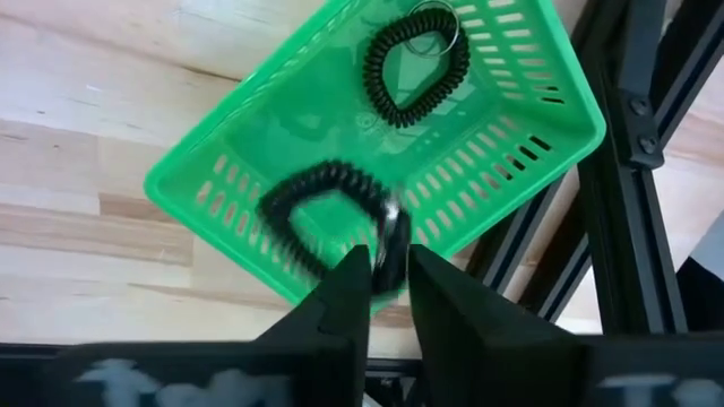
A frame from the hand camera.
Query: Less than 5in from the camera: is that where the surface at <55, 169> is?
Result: No.
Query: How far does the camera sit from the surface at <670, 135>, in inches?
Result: About 8.0in.
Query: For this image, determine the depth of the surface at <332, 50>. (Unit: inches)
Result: About 6.7in.
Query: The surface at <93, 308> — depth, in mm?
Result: About 216mm.
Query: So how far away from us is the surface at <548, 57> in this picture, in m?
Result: About 0.140m.
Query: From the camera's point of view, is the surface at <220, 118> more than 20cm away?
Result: No.
